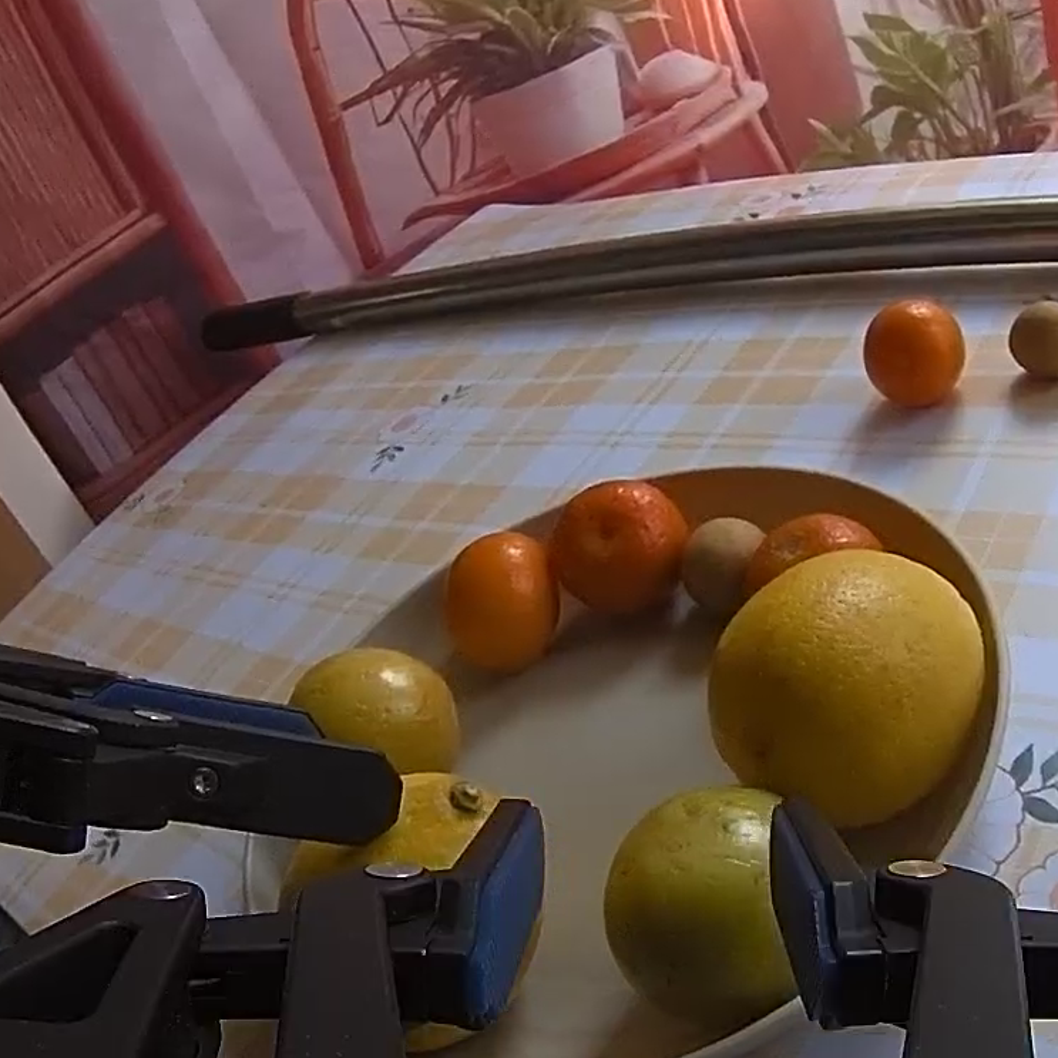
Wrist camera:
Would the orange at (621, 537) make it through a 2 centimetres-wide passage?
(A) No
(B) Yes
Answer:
A
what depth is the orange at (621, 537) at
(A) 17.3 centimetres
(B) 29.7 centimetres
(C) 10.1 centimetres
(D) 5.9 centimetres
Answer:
B
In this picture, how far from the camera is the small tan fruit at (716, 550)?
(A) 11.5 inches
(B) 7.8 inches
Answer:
A
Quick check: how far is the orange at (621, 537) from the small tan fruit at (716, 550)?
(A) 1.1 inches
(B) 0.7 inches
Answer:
A
